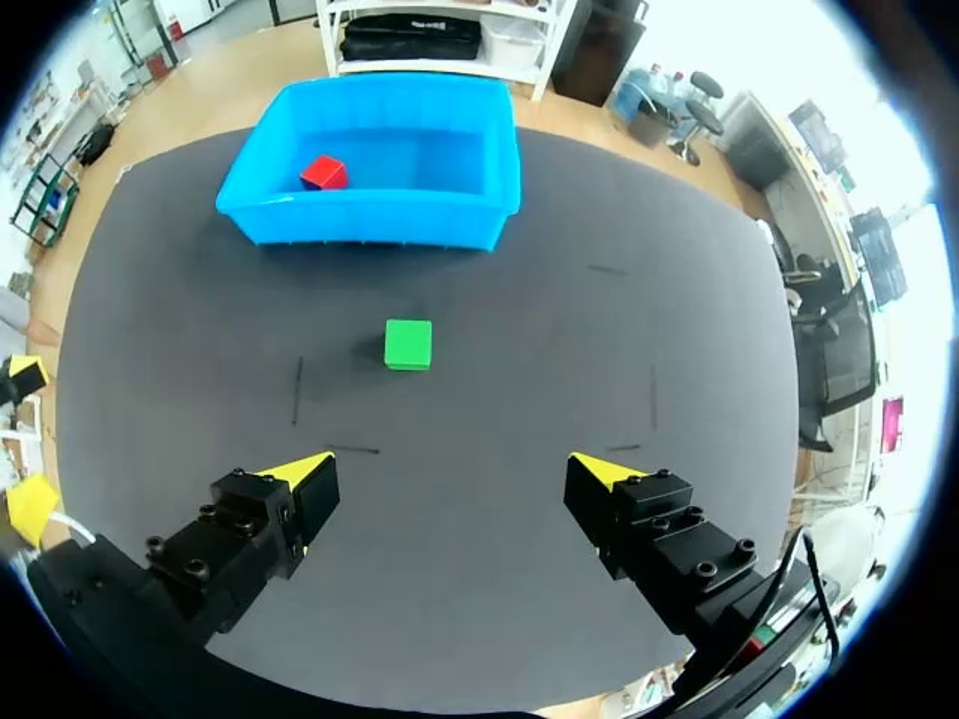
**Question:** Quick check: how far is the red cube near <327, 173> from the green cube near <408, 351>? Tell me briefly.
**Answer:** About 17.4 centimetres, straight-line.

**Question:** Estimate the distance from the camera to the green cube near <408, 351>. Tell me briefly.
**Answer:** Estimated at 20.5 centimetres.

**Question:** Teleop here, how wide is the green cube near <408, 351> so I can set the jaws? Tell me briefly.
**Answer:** 3.0 centimetres or so.

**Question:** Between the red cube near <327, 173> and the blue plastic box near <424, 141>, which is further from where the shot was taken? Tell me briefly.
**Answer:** The blue plastic box is the farther one.

